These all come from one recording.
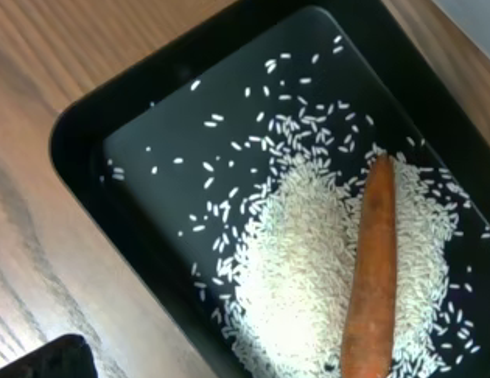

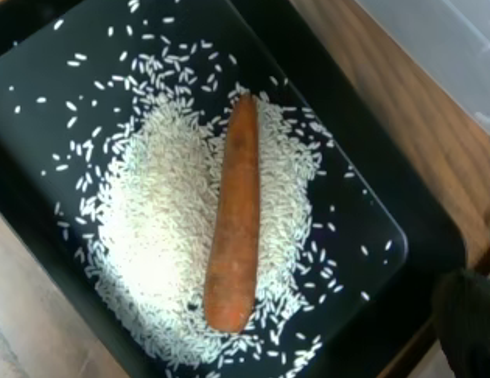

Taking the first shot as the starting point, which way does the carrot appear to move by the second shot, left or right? Left.
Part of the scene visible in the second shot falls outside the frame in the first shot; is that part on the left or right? Right.
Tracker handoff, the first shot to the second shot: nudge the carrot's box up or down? Up.
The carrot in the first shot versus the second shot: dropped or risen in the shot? Dropped.
